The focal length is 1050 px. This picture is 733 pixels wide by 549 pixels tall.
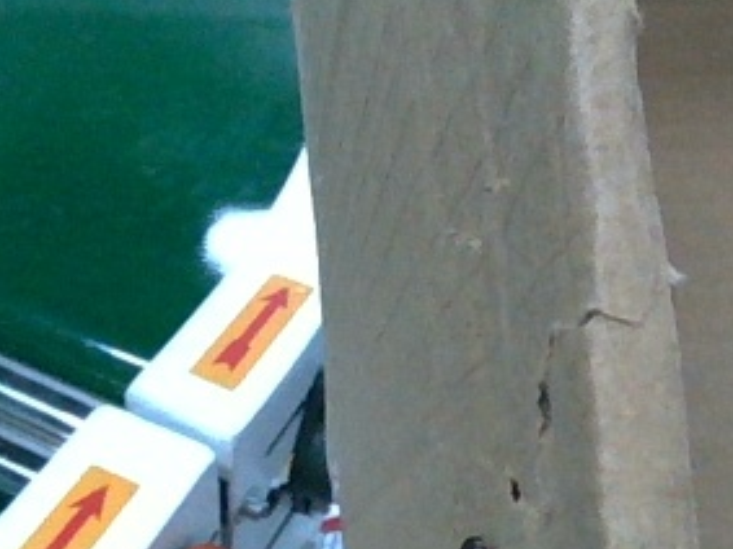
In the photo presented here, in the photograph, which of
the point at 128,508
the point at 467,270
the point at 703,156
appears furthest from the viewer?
the point at 128,508

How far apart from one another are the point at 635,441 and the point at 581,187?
0.017 meters

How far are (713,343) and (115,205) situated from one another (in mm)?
483

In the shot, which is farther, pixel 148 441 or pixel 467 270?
pixel 148 441

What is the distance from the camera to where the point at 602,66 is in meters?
0.069

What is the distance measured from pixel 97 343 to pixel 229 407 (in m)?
0.116

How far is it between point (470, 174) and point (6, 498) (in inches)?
18.31

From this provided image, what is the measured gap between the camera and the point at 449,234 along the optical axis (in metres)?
0.103

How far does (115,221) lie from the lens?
67.3 centimetres

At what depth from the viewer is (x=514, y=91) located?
0.081 m

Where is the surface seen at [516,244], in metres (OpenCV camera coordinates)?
(0.012, -0.002, 0.081)

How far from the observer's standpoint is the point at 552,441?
0.071m

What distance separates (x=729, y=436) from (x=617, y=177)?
0.222 metres

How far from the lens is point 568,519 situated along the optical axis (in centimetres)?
6.9

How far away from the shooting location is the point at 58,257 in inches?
25.23

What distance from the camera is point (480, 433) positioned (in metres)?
0.093

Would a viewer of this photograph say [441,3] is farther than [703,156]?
No

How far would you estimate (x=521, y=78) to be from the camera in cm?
8.0

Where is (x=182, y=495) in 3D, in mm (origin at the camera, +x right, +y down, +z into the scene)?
(-84, 102, 480)

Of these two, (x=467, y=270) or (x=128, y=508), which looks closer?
(x=467, y=270)

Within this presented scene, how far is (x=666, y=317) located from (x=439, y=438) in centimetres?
5.1

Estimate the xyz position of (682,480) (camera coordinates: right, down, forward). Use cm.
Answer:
(1.9, 1.2, 6.2)

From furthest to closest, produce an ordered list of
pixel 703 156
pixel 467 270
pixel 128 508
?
pixel 128 508
pixel 703 156
pixel 467 270
